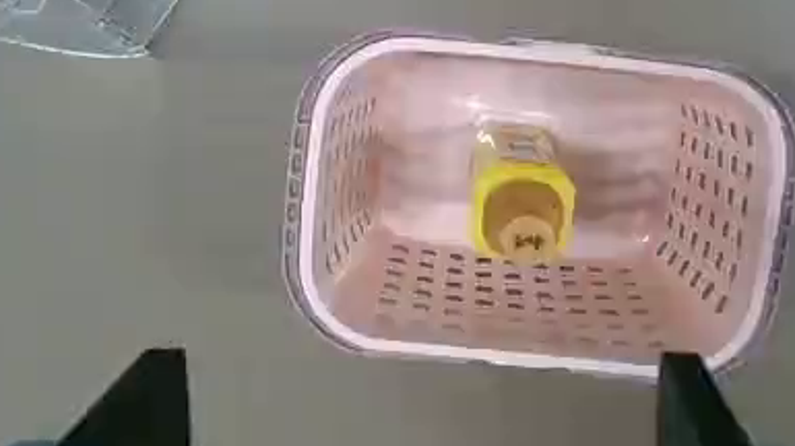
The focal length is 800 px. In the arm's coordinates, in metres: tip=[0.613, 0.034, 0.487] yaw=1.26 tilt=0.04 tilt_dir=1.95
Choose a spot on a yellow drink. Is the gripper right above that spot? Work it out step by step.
Yellow drink: at (521, 197)
Spot straight below the gripper: (452, 106)
Gap right in the picture ≈ 0.041 m
Gap up in the picture ≈ -0.033 m
Picture right, in the arm's axes = (cos(yaw), sin(yaw)) = (cos(1.26), sin(1.26)) = (0.306, 0.952)
Picture up, in the arm's axes = (-sin(yaw), cos(yaw)) = (-0.952, 0.306)
Move = gap right · picture right + gap up · picture up = 0.041 · (0.306, 0.952) + (-0.033) · (-0.952, 0.306) = (0.044, 0.029) m
New position = tip + move = (0.613, 0.034) + (0.044, 0.029) = (0.657, 0.063) m
Distance to move = √(0.044² + 0.029²) = 0.053 m
Lined up (within 0.02 m)? 0.053 ≥ 0.02, so no
